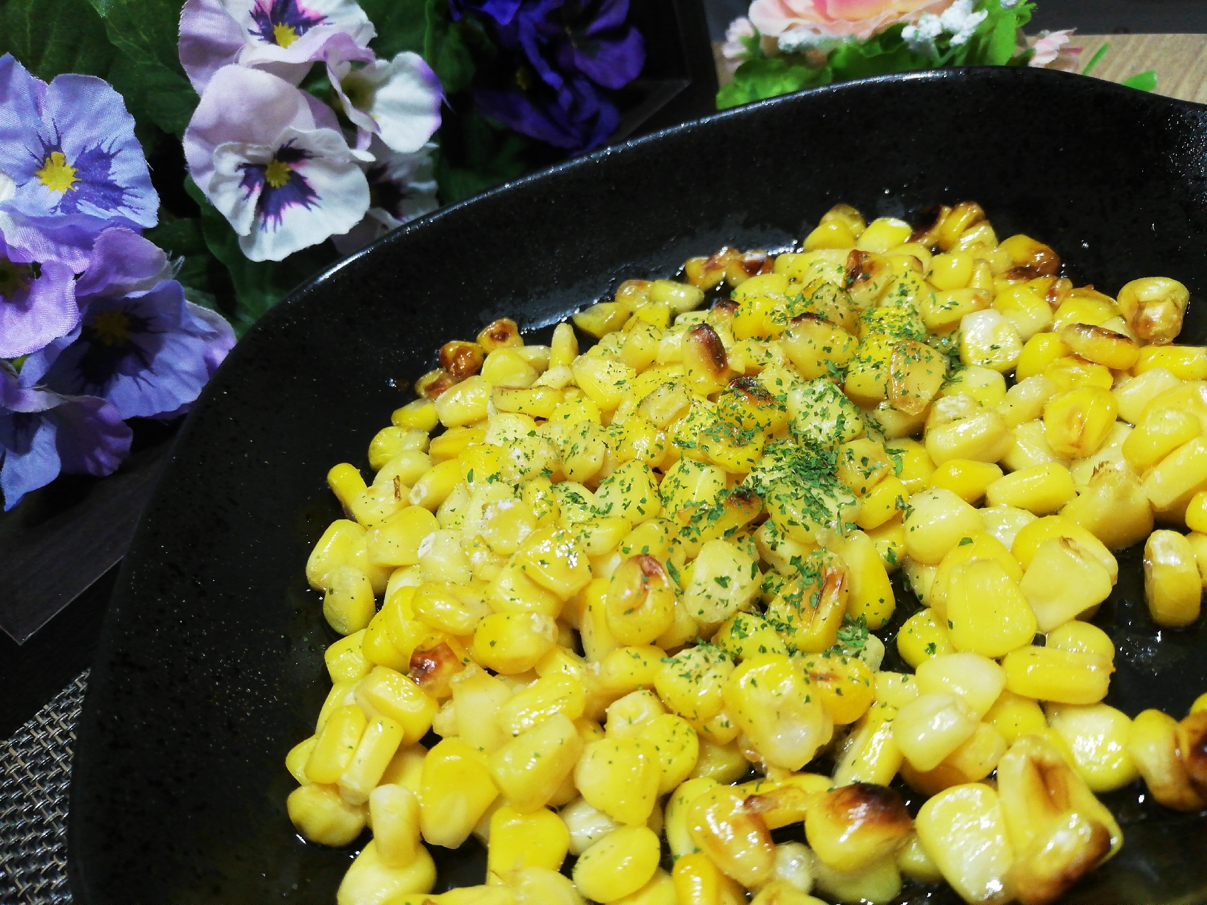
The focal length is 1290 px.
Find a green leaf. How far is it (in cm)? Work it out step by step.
Position in the image: (254, 273)
Edge pixels: (184, 187), (289, 291)
Size in pixels = sqrt((289 - 184)^2 + (291 - 187)^2) = 148 px
Real size ≈ 3.3 cm
Distance from the camera = focal length * real size / size in pixels = 1290 * 3.3 / 148 = 28.8 cm
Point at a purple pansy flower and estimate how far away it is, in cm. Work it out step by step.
Position in the image: (134, 335)
Edge pixels: (83, 393), (177, 282)
Size in pixels = sqrt((177 - 83)^2 + (393 - 282)^2) = 145 px
Real size ≈ 2.9 cm
Distance from the camera = focal length * real size / size in pixels = 1290 * 2.9 / 145 = 25.8 cm
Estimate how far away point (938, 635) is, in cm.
20.9
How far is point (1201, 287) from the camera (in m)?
0.242
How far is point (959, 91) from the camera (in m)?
0.266
